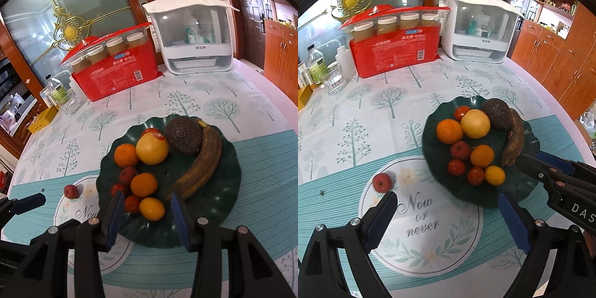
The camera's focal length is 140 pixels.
**Question:** the depth at the dark green wavy plate located at <227, 194>?
**Answer:** Its depth is about 16.2 centimeters.

**Question:** How far into the scene is the point at <60, 110>, counting from the camera?
**Answer:** Roughly 60.3 centimeters.

**Question:** Depth reading at the sticker located at <158, 136>?
**Answer:** I'd estimate 22.3 centimeters.

**Question:** Say whether the avocado located at <182, 137> sits closer to the lens than the small orange located at <151, 209> does.
**Answer:** no

**Question:** Need the farther of the brown banana located at <202, 169> and the point at <231, 97> from the camera.
**Answer:** The more distant is the point at <231, 97>.

**Question:** The point at <129, 41> vs the point at <211, 157>: is the first one farther from the camera?
**Answer:** yes

**Question:** Find the distance between the point at <107, 128> and the camera.
**Answer:** Depth: 36.4 centimeters.

**Question:** If I'm looking through this camera, how far away is the point at <92, 78>?
**Answer:** Somewhere near 41.2 centimeters.

